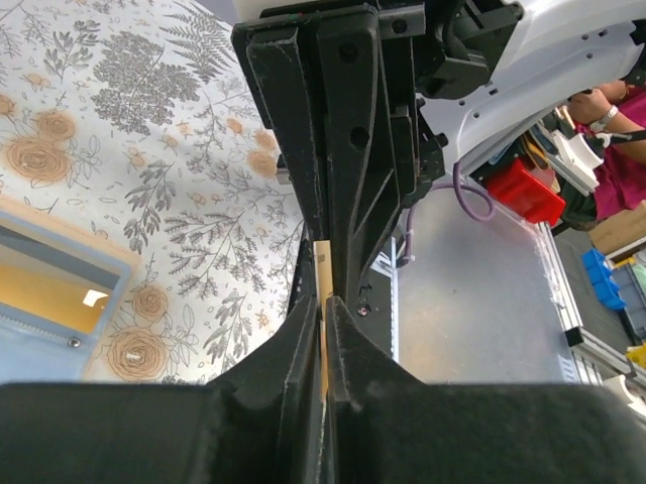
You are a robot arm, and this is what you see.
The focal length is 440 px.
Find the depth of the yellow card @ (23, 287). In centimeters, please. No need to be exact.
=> Around 27 centimeters
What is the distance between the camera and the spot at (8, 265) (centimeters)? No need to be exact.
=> Around 28 centimeters
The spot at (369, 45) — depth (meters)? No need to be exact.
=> Around 0.16 meters
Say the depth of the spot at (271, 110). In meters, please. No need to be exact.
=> Around 0.18 meters
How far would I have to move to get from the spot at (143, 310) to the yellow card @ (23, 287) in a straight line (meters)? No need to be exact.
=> Around 0.08 meters
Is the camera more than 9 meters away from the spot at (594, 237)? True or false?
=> False
